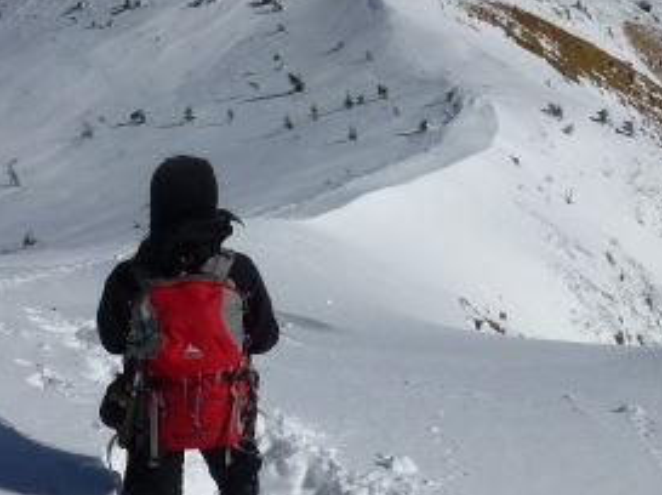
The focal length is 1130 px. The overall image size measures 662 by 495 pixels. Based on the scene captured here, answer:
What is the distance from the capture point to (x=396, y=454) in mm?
5557

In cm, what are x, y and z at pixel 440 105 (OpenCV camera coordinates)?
(139, -182, 1446)

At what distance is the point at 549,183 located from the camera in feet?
44.1

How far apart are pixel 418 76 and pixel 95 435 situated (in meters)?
10.5

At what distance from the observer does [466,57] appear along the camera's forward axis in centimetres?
1615

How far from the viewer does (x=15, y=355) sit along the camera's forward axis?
21.7ft

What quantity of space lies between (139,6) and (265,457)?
14.7 metres

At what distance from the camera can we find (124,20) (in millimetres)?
18543

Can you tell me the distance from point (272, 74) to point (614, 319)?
251 inches

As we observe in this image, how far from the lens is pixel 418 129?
45.1 feet

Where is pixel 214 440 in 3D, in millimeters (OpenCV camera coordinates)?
(-468, 763, 4575)

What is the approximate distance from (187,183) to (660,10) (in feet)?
118

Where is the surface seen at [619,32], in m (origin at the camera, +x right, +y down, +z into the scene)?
(7.04, -5.26, 27.69)

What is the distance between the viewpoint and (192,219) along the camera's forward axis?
444cm

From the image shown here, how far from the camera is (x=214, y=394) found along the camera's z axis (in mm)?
4547

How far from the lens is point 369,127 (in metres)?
14.0
